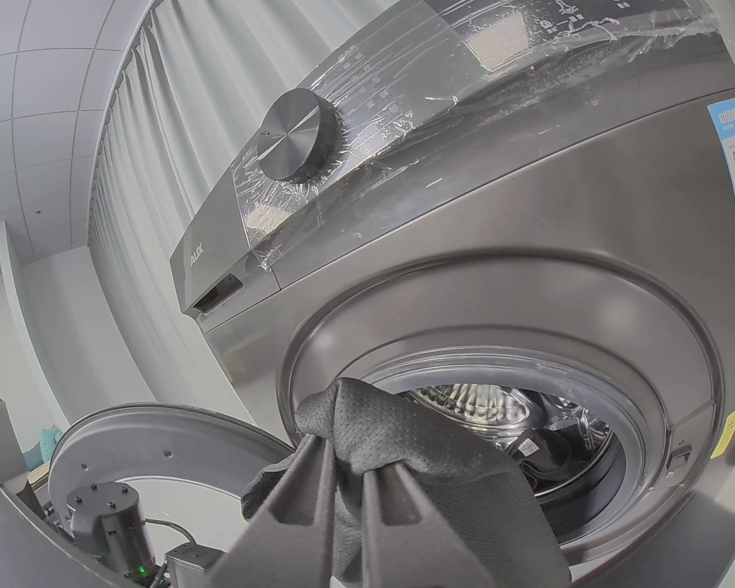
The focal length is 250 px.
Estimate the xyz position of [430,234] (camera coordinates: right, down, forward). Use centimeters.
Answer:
(3.5, -3.3, 13.6)

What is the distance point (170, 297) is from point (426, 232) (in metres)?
1.815

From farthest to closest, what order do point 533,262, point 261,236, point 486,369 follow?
point 261,236, point 486,369, point 533,262

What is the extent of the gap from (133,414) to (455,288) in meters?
0.358

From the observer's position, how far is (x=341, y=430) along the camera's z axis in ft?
0.233

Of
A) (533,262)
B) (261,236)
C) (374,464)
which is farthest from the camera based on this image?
(261,236)

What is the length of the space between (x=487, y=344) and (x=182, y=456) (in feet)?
1.089

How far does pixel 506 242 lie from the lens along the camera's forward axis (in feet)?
0.399

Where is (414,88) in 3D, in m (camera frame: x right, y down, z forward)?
(0.026, -0.106, 0.107)

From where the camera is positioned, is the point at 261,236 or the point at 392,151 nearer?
the point at 392,151

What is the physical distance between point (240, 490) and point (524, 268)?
1.187 ft

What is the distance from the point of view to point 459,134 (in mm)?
109

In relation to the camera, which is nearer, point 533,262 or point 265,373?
point 533,262

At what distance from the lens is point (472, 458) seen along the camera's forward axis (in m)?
0.068

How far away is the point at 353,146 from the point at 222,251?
0.161 m

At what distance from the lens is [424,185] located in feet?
0.416

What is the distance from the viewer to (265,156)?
14.6 centimetres

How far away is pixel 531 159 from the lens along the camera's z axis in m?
0.101

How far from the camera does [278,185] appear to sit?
0.534 feet

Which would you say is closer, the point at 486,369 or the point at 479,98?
the point at 479,98

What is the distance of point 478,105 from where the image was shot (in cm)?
9.8

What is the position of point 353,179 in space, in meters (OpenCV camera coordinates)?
(-0.007, -0.067, 0.138)

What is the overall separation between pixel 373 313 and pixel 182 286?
273 mm
